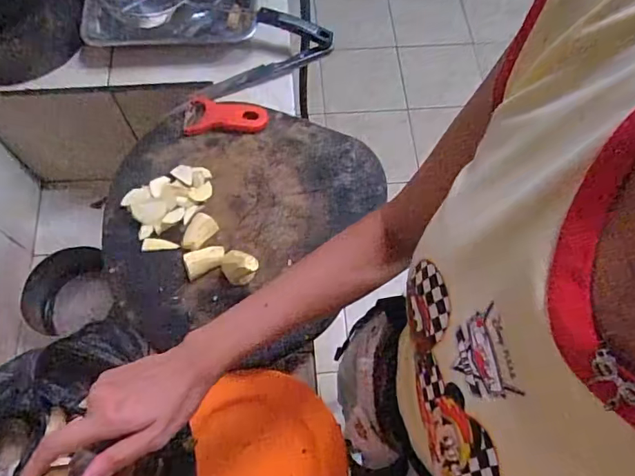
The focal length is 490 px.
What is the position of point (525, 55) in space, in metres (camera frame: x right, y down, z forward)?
(0.110, -0.096, 0.259)

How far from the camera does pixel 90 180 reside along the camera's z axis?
3.364ft

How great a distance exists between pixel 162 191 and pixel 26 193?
0.469 metres

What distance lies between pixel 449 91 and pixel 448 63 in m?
0.102

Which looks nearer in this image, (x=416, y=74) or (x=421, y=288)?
(x=421, y=288)

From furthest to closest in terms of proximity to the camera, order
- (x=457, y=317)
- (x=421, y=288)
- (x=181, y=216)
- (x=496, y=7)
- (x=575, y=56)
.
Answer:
(x=496, y=7) → (x=181, y=216) → (x=421, y=288) → (x=457, y=317) → (x=575, y=56)

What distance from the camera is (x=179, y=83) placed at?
79.6cm

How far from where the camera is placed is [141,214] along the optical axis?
0.622 m

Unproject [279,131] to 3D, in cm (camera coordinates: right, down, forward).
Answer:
(-5.2, -14.8, 68.2)

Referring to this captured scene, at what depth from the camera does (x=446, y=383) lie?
0.263m

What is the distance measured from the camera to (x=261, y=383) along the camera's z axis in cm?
58.2

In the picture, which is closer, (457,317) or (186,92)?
(457,317)

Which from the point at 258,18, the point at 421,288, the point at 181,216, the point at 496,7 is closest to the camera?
the point at 421,288

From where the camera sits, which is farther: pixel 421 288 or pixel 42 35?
pixel 42 35

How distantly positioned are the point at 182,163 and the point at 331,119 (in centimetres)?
110.5

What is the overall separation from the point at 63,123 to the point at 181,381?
73.2 centimetres

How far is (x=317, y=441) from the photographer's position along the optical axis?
0.566 metres

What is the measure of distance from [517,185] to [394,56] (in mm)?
1749

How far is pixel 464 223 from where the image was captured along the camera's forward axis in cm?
26.3

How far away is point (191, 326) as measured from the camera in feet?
1.915

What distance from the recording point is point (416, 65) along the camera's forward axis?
1869 mm

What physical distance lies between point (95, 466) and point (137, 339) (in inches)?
9.65

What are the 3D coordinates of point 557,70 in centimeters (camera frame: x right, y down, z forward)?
(11.7, -8.2, 23.9)
